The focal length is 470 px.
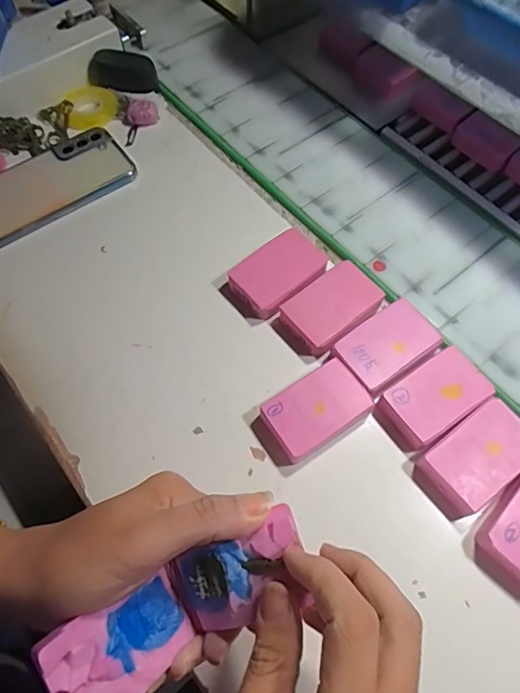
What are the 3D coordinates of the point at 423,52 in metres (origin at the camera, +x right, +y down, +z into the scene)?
(0.118, -0.212, 0.342)

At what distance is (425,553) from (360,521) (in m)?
0.043

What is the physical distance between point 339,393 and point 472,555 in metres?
0.128

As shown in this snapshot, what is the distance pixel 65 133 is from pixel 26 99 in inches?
1.85

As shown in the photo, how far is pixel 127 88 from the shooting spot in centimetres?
46.4

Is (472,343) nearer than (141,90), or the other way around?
(472,343)

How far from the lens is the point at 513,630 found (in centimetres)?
27.6

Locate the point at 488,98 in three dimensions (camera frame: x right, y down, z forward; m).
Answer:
(0.156, -0.169, 0.322)

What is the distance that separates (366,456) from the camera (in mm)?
322

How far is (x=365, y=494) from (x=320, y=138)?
12.63 inches

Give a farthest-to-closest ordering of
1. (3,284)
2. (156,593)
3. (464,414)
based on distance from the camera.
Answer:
(3,284), (464,414), (156,593)

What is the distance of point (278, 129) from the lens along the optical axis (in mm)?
446

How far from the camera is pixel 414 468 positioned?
0.315m

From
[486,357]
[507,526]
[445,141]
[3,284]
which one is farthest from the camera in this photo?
[445,141]

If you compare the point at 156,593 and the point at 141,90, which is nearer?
the point at 156,593

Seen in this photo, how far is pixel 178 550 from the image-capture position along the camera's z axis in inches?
8.24

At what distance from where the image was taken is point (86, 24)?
1.537 ft

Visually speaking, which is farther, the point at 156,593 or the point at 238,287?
the point at 238,287

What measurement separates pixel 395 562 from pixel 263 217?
288 millimetres

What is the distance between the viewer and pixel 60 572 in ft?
0.660

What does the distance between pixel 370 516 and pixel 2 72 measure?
481mm

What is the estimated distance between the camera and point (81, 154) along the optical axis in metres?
0.434

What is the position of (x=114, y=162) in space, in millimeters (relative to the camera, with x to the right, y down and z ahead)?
(-131, -166, 427)
